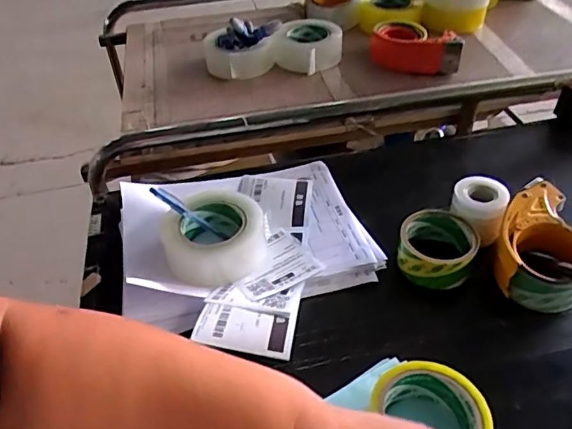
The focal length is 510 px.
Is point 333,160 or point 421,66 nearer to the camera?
point 333,160

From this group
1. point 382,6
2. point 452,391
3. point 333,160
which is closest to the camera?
point 452,391

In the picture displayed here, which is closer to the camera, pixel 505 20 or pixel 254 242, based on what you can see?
pixel 254 242

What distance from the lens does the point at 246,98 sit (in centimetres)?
87.7

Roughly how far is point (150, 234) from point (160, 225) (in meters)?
0.021

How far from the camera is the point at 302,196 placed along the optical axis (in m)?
0.698

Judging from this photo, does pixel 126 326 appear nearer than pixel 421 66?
Yes

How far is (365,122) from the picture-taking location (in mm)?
800

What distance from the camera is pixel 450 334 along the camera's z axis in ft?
1.740

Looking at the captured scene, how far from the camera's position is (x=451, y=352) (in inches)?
20.09

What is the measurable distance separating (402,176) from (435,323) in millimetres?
259

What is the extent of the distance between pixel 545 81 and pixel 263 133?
451mm

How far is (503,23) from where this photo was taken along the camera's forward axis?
42.23 inches

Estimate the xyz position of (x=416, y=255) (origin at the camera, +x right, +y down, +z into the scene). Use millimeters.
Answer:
(148, 47, 578)

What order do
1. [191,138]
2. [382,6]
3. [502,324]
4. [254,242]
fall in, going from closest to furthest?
[502,324], [254,242], [191,138], [382,6]

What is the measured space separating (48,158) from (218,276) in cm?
179.3

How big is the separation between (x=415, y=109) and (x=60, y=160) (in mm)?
1761

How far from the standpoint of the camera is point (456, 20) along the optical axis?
1018 mm

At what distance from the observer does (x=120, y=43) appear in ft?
3.860

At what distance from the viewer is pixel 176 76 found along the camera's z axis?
964 mm

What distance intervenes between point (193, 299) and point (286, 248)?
135mm

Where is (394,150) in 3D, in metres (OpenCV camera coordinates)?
(0.169, -0.100, 0.794)

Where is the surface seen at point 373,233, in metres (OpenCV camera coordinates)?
(0.116, 0.025, 0.675)
